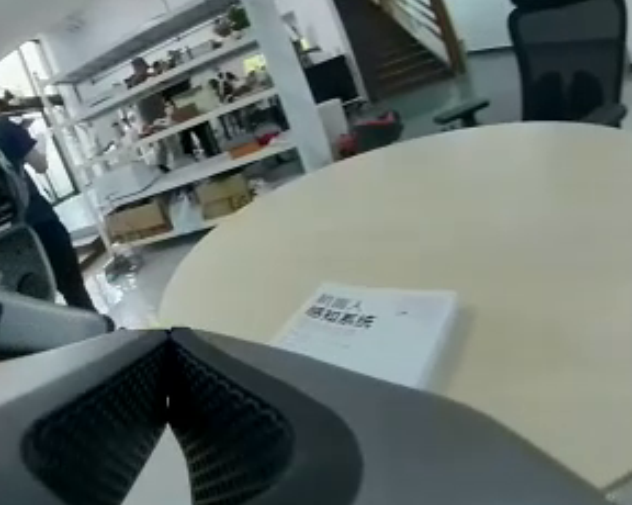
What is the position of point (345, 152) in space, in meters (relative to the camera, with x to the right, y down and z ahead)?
(0.246, -0.731, 2.532)

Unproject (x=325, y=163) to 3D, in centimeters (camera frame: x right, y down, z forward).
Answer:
(10.3, -71.9, 278.2)

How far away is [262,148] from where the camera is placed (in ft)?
8.196

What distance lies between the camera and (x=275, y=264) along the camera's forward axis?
2.035 feet

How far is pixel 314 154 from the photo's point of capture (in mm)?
2717

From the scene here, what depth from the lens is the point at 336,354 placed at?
1.291 feet

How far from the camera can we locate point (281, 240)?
0.702 metres

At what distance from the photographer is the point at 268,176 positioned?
2849 mm

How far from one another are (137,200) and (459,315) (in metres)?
2.789

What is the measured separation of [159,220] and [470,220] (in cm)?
256.0

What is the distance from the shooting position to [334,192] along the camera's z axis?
86.4cm

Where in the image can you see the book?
[378,328]

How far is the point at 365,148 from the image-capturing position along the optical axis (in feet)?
7.583

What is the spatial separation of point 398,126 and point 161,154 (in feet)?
7.482

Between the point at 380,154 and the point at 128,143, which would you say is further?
the point at 128,143

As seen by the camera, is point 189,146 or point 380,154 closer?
point 380,154

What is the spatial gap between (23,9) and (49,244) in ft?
9.837

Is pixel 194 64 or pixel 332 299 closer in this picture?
pixel 332 299
